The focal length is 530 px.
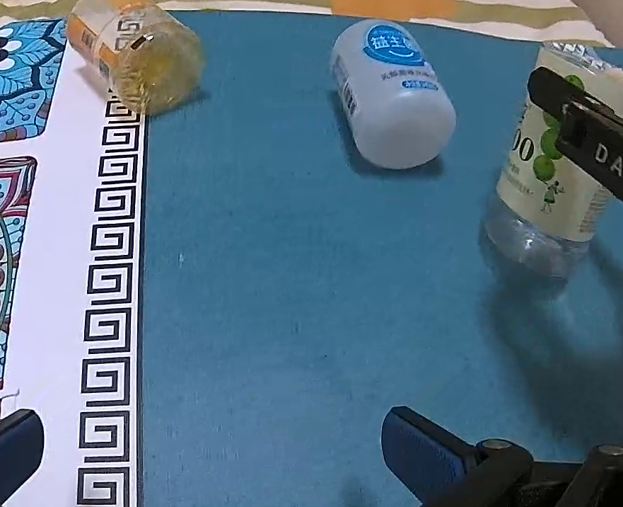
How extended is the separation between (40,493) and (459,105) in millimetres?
345

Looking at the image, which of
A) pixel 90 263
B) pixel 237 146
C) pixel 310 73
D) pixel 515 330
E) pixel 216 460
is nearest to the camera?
pixel 216 460

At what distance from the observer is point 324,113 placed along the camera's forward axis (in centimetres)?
32.5

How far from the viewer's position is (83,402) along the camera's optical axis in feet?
0.65

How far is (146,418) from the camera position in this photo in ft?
0.66

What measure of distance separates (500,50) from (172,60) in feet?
0.95

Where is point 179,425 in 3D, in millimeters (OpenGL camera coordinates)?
(-53, -70, -203)

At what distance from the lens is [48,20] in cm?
34.5

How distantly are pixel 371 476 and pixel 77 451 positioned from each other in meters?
0.12

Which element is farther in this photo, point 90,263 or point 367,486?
point 90,263

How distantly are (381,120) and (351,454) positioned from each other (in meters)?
0.17

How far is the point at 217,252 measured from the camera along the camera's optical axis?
254mm

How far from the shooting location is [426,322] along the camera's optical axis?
25.4 centimetres

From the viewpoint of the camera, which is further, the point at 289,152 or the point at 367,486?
the point at 289,152

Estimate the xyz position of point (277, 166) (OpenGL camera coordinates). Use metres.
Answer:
(-0.018, 0.049, -0.293)

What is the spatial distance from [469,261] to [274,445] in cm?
14.6

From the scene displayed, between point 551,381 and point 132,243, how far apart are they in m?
0.22

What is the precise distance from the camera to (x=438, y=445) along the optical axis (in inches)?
4.38

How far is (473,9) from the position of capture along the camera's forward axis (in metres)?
0.80

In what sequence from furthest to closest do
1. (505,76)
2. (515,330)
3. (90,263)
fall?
1. (505,76)
2. (515,330)
3. (90,263)

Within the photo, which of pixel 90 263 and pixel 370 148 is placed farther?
pixel 370 148

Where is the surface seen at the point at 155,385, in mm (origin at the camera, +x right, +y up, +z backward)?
(-65, -55, -210)

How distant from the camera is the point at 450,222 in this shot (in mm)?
294
